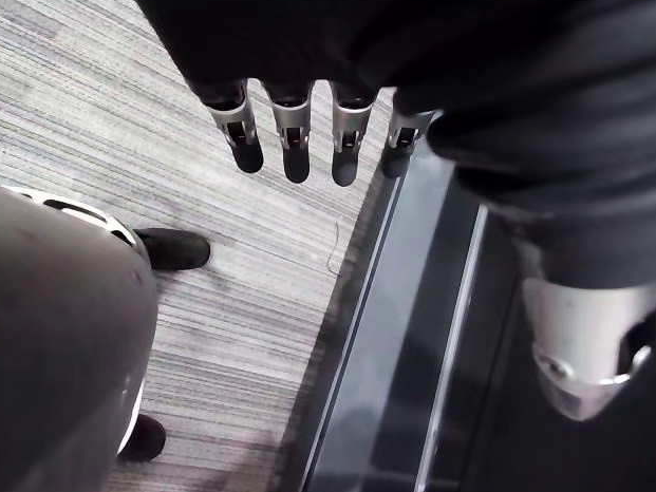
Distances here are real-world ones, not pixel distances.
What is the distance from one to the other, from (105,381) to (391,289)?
0.468 meters

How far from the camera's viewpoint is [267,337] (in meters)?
0.611

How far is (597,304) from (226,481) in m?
0.693

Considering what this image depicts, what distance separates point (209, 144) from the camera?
0.578m

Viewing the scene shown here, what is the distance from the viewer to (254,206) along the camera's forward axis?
0.604m

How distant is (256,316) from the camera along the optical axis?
604 mm

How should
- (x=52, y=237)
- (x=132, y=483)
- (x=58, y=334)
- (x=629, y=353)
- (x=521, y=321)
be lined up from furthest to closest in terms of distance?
1. (x=521, y=321)
2. (x=132, y=483)
3. (x=52, y=237)
4. (x=58, y=334)
5. (x=629, y=353)

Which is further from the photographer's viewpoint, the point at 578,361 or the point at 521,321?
the point at 521,321

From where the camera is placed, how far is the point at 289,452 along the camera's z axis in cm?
62.3

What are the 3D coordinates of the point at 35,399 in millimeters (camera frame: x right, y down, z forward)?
(-99, 52, 109)

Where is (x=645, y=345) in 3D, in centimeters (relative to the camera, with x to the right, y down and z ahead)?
(8.4, 2.6, 8.2)

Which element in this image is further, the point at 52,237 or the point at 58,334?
the point at 52,237

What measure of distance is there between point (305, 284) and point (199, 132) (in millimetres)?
333

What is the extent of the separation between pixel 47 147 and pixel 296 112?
0.557 m

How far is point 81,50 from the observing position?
0.515 metres

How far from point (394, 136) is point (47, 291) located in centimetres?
15.0

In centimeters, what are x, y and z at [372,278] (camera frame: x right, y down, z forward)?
(7.9, 5.6, 55.7)

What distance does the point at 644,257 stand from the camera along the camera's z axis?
6.5 cm

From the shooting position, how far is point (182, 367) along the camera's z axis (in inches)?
21.94

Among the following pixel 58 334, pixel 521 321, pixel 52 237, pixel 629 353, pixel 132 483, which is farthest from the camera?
pixel 521 321

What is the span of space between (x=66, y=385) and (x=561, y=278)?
0.170m

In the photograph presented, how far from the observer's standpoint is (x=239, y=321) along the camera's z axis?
1.942 feet

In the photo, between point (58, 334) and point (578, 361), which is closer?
point (578, 361)
